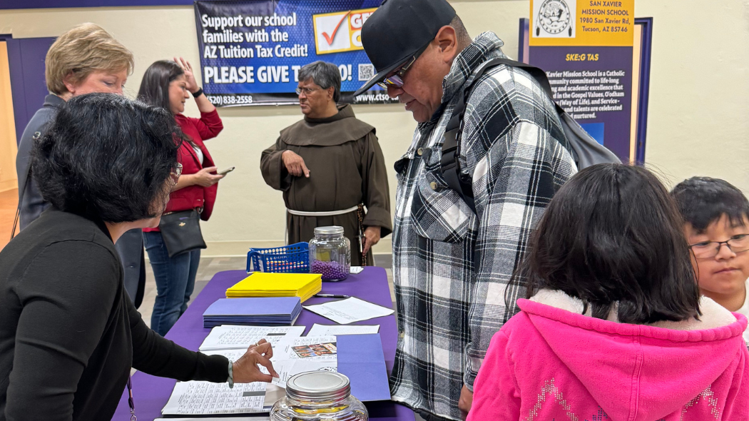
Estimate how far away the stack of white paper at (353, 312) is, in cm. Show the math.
Edges: (303, 307), (393, 312)
True size ≈ 30.7 cm
Size in the image = √((393 − 303)² + (312 − 307)²) = 90 px
Focal length ≈ 580 px
Depth = focal length × true size / size in the image = 580 × 30.7 / 90 = 197.8 cm
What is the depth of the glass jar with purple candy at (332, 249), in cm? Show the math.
Edges: (329, 226), (329, 281)
True size ≈ 22.9 cm
Size in the image = 281 − 226 = 55 px
Depth = focal length × true size / size in the image = 580 × 22.9 / 55 = 241.5 cm
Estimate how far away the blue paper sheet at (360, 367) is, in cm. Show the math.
Edges: (363, 334), (363, 401)
True size ≈ 16.8 cm
Size in the image = 401 − 334 = 67 px
Depth = focal length × true size / size in the image = 580 × 16.8 / 67 = 145.4 cm
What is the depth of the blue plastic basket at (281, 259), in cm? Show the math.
Edges: (247, 257), (308, 257)
True size ≈ 26.0 cm
Size in the image = 308 − 247 = 61 px
Depth = focal length × true size / size in the image = 580 × 26.0 / 61 = 247.2 cm
